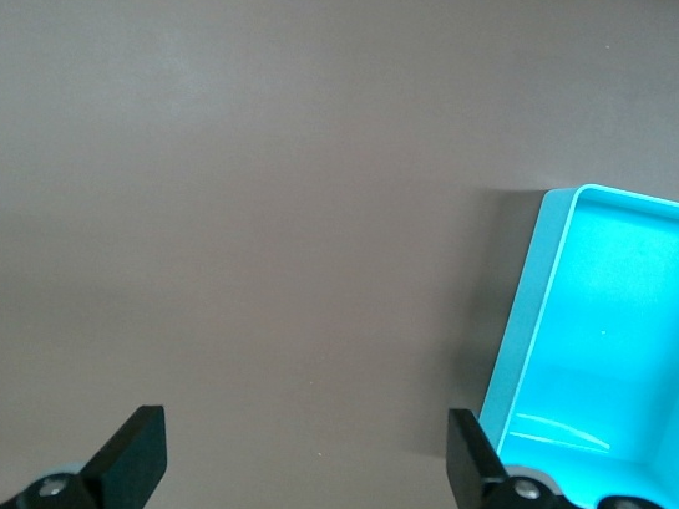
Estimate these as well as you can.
the point at x=62, y=360 z-depth = 23.9 inches
real distance the point at x=62, y=360 to the point at x=426, y=172 = 19.8 inches
straight-line distance the point at x=470, y=191 to the point at x=199, y=11 = 14.1 inches
the point at x=100, y=31 distance to camera = 20.9 inches
the point at x=40, y=169 z distance from camera = 22.1 inches
